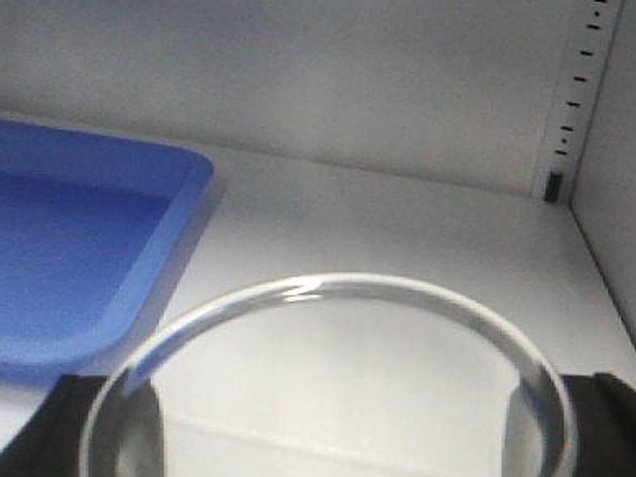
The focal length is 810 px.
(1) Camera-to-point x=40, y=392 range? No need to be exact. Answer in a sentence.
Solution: The depth is 34 cm.
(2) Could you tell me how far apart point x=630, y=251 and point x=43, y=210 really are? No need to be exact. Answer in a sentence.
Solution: My estimate is 36 cm.
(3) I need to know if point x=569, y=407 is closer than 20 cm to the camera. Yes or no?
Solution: Yes.
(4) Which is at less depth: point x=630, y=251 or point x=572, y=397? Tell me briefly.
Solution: Point x=572, y=397.
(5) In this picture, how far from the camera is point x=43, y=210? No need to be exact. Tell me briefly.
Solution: 51 cm, roughly.
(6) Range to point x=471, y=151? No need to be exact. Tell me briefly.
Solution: 66 cm, roughly.
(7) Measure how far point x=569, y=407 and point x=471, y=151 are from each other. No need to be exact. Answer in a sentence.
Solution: They're about 57 cm apart.
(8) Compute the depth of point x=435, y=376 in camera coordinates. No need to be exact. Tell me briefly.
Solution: Close to 12 cm.
